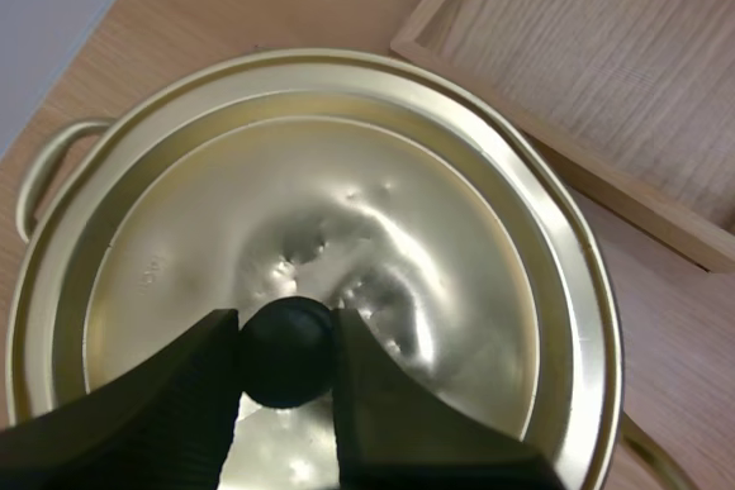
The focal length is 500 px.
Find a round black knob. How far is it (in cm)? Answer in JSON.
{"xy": [288, 358], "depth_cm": 11.9}
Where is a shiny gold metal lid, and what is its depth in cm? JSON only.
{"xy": [342, 210], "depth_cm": 14.5}
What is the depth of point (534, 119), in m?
0.194
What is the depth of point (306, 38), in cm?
24.0
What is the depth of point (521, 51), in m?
0.213
